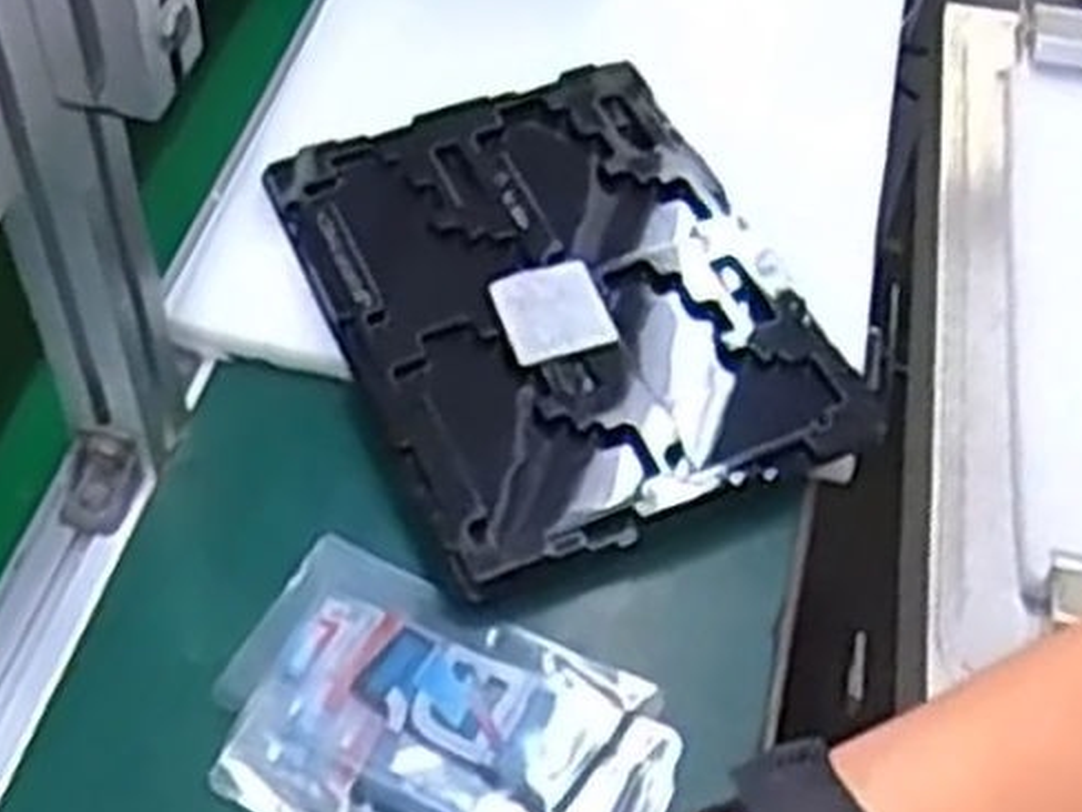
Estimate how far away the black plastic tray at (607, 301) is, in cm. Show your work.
Endpoints: (440, 109), (628, 549)
Physical span ≈ 24.1 cm
Apparent span = √((628 − 440)² + (549 − 109)²) = 478 px
Focal length ≈ 1620 px
Distance from the camera = focal length × physical span ÷ apparent span = 1620 × 24.1 ÷ 478 = 81.7 cm
